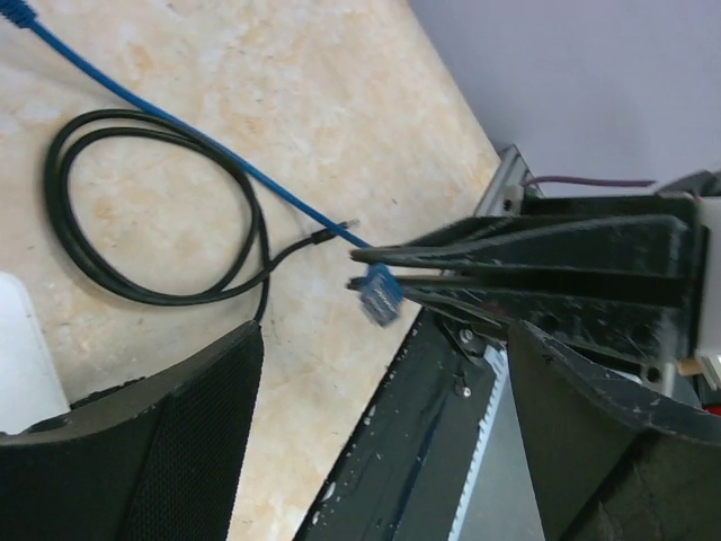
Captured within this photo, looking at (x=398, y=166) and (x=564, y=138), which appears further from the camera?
(x=564, y=138)

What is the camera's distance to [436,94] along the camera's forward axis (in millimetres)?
605

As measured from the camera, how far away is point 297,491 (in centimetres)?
29.6

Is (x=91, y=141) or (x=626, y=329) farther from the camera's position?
(x=91, y=141)

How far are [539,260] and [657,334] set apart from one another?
0.157 ft

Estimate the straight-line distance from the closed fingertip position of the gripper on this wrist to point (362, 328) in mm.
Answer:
232

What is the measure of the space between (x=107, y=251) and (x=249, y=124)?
14.9 cm

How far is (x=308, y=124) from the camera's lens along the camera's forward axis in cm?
40.9

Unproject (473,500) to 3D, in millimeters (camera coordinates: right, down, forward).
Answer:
(96, 194, 403)

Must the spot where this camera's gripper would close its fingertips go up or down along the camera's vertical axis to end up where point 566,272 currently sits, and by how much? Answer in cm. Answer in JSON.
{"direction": "up", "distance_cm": 1.9}

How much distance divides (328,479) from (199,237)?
6.89 inches

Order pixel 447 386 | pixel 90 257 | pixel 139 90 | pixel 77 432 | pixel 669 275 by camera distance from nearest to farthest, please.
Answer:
pixel 77 432 < pixel 669 275 < pixel 90 257 < pixel 139 90 < pixel 447 386

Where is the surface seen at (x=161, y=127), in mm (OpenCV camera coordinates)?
(-123, -89, 308)

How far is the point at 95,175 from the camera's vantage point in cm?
27.0

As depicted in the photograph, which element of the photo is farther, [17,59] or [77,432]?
[17,59]

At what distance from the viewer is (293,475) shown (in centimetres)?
29.8

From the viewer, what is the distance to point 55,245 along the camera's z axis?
245mm

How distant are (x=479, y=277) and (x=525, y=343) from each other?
0.232 ft

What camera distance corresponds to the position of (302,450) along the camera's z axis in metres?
0.31

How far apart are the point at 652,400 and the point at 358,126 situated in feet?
1.36

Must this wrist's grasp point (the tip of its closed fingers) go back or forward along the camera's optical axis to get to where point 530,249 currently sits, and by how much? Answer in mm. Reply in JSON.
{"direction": "forward", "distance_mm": 36}

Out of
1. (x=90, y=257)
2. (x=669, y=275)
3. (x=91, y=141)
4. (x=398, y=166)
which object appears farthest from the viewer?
(x=398, y=166)

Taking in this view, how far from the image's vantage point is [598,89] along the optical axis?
64.1 centimetres

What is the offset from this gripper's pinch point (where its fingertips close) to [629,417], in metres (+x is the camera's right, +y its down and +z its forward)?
(0.035, 0.004, -0.074)

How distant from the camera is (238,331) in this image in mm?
135

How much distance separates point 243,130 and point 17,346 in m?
0.21

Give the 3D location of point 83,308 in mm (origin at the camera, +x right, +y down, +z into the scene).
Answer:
(-136, 19, 245)
